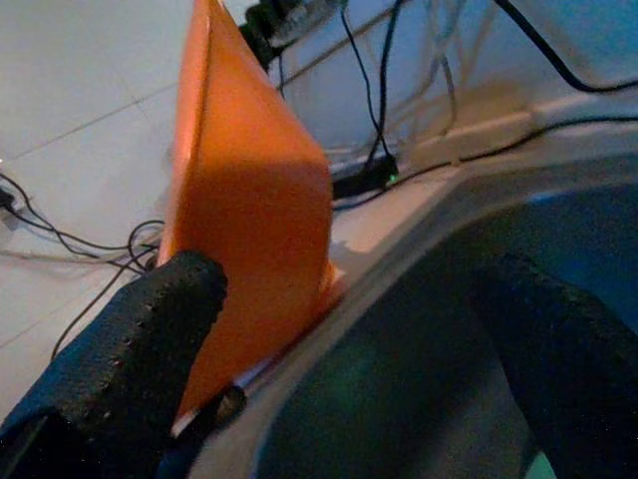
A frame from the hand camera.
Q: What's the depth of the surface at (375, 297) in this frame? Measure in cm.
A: 35.1 cm
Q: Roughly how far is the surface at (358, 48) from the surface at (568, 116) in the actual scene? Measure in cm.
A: 26.3 cm
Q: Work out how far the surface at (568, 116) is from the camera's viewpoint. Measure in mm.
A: 397 mm
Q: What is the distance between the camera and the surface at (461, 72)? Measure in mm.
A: 448 mm
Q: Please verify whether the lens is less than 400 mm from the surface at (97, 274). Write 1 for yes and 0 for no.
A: 0
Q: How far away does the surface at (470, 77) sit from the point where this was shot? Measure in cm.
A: 44.6 cm
